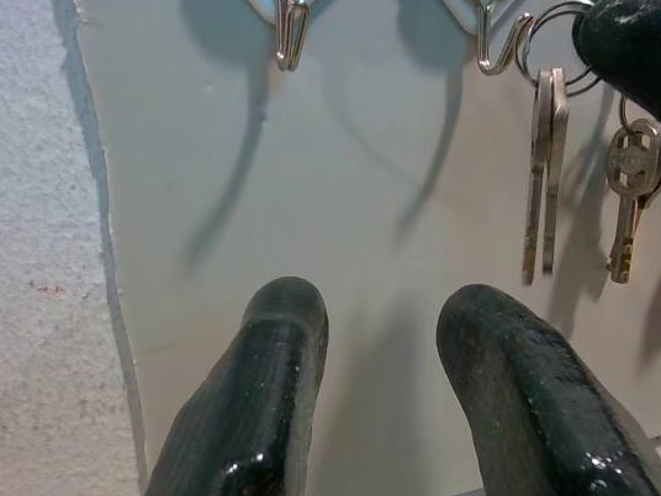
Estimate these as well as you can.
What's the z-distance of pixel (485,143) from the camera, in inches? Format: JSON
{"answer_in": 6.3}
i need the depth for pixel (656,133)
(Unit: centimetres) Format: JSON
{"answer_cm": 16.2}
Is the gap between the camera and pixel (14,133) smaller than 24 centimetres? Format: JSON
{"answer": true}
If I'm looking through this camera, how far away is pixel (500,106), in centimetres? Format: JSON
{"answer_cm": 15.7}
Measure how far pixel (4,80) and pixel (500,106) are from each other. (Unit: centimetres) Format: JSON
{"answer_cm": 13.5}
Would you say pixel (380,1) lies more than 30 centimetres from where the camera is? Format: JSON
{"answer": false}
